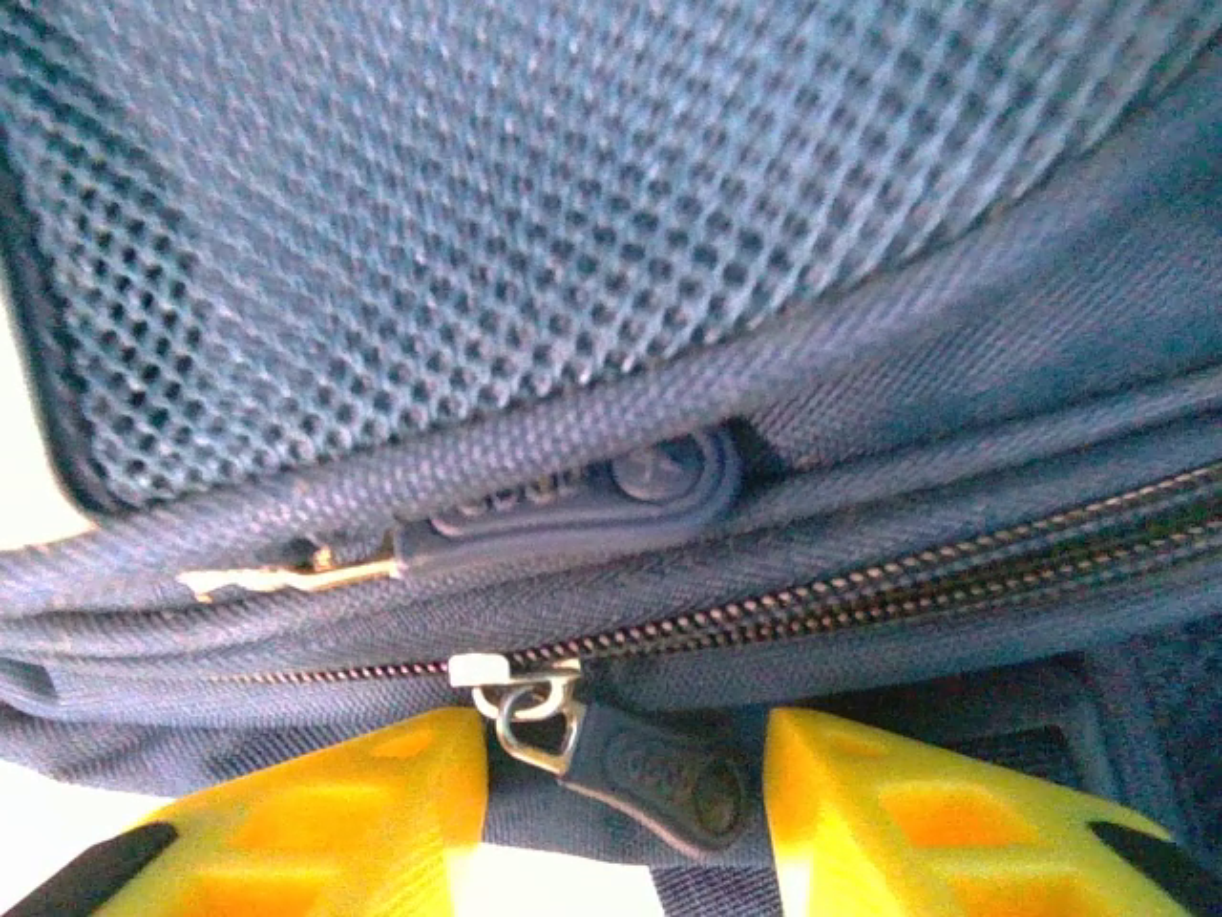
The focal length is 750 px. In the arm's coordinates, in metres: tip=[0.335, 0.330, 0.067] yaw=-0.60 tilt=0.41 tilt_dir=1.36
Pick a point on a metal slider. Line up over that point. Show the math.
Metal slider: at (512, 673)
Spot straight below the gripper: (625, 743)
Error right in the picture ≈ -0.012 m
Error up in the picture ≈ 0.012 m
Picture right, in the arm's axes = (cos(yaw), sin(yaw)) = (cos(-0.60), sin(-0.60)) = (0.825, -0.565)
Picture up, in the arm's axes = (-sin(yaw), cos(yaw)) = (0.565, 0.825)
Move = error right * picture right + error up * picture up = -0.012 * (0.825, -0.565) + 0.012 * (0.565, 0.825) = (-0.003, 0.017) m
New position = tip + move = (0.335, 0.330) + (-0.003, 0.017) = (0.332, 0.347) m
Distance to move = sqrt((-0.003)^2 + 0.017^2) = 0.017 m
Lined up already (within 0.02 m)? 0.017 < 0.02, so yes
